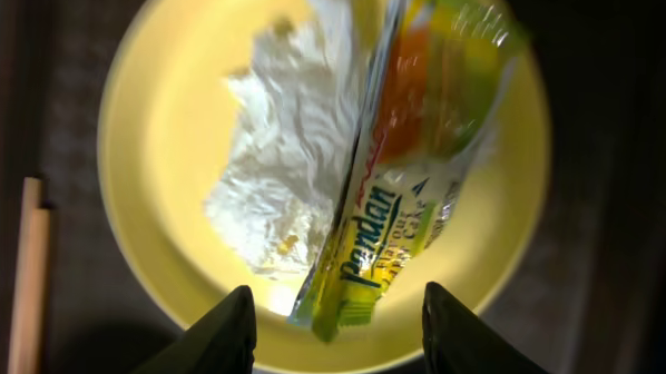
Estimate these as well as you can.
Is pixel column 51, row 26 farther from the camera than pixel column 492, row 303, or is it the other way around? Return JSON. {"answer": "pixel column 51, row 26"}
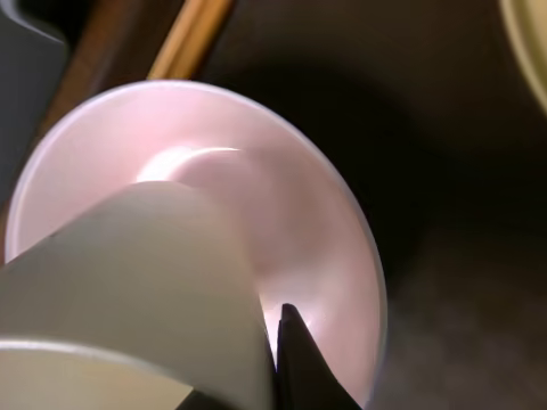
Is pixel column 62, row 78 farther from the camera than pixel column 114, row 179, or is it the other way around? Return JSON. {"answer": "pixel column 62, row 78"}
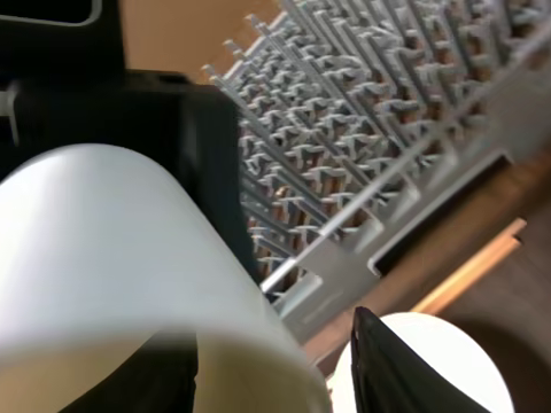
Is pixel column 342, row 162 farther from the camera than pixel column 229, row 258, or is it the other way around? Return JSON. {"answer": "pixel column 342, row 162"}
